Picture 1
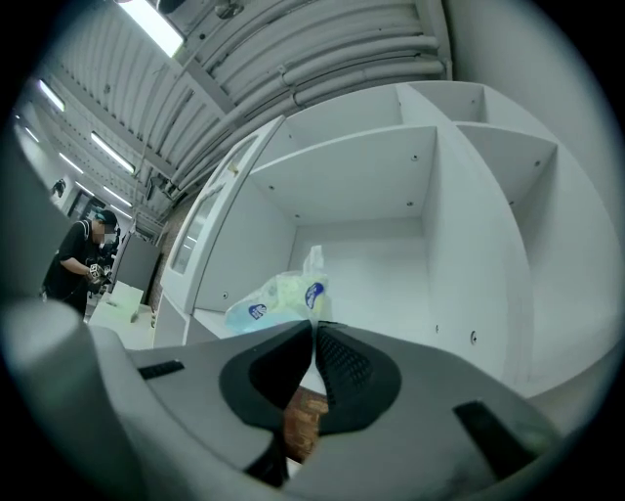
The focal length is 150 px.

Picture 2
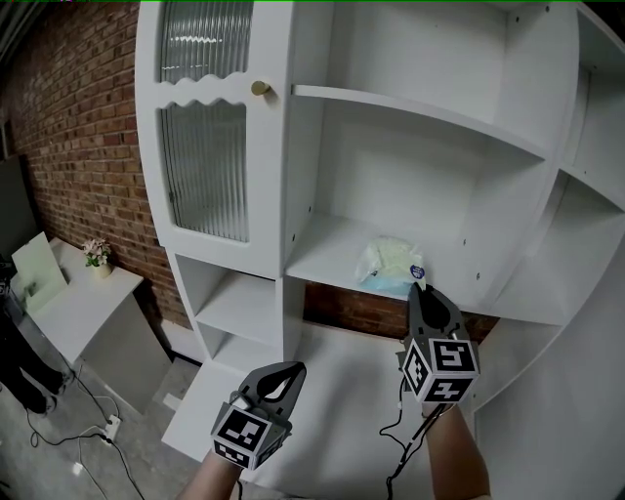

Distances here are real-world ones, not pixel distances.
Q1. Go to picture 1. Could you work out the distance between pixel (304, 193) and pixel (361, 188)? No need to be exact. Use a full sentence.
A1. The real-world distance between pixel (304, 193) and pixel (361, 188) is approximately 13 centimeters.

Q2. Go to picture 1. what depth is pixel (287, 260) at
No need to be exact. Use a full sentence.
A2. Pixel (287, 260) is at a depth of 46 centimeters.

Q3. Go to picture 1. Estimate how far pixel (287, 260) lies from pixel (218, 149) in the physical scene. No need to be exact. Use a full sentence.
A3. Pixel (287, 260) lies at a distance from pixel (218, 149) of about 153 centimeters.

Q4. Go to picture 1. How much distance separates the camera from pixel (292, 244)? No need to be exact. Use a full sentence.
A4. The range from the camera to pixel (292, 244) is 48 centimeters.

